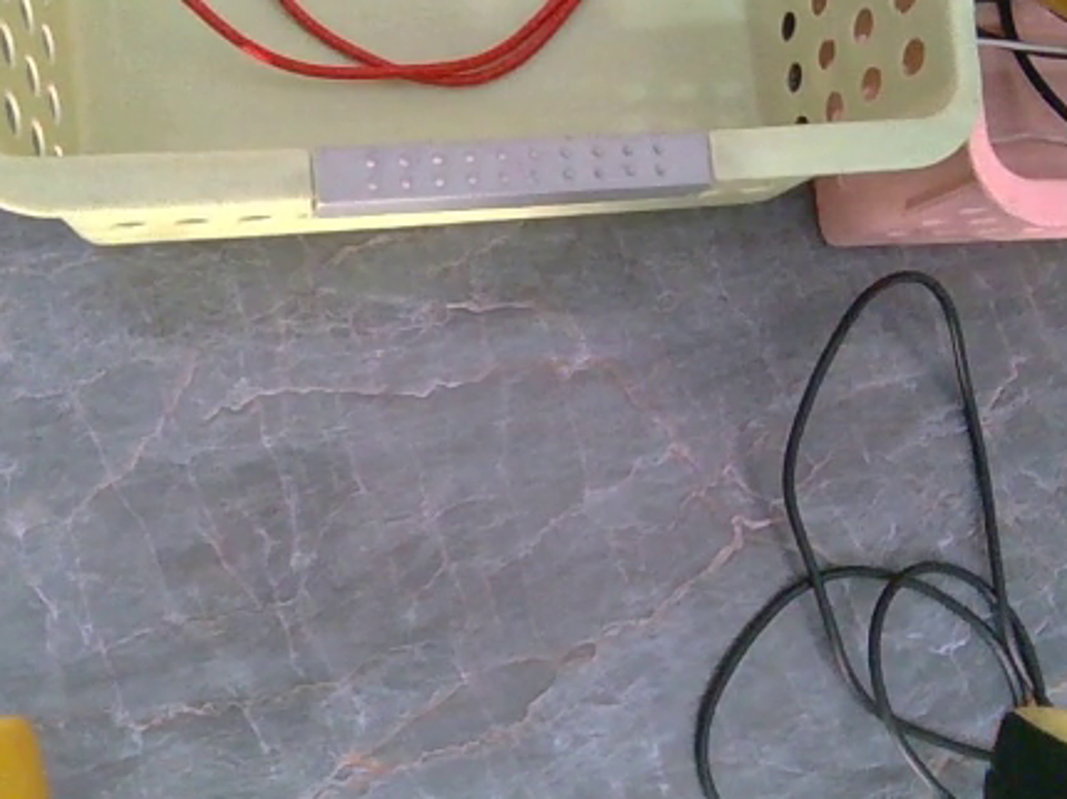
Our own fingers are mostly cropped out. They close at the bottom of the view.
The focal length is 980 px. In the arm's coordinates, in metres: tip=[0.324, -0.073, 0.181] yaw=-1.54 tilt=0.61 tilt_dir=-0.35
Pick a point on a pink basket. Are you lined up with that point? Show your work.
Pink basket: at (1058, 184)
Going straight down, the gripper lands at: (358, 600)
Error right in the image ~ 0.145 m
Error up in the image ~ 0.092 m
Image right, in the arm's axes = (cos(yaw), sin(yaw)) = (cos(-1.54), sin(-1.54)) = (0.031, -1.000)
Image up, in the arm's axes = (-sin(yaw), cos(yaw)) = (1.000, 0.031)
Move = error right * image right + error up * image up = 0.145 * (0.031, -1.000) + 0.092 * (1.000, 0.031) = (0.096, -0.142) m
Goal = tip + move = (0.324, -0.073) + (0.096, -0.142) = (0.420, -0.215) m
Distance to move = sqrt(0.096**2 + (-0.142)**2) = 0.171 m
Lined up (within 0.02 m)? 0.171 >= 0.02, so no
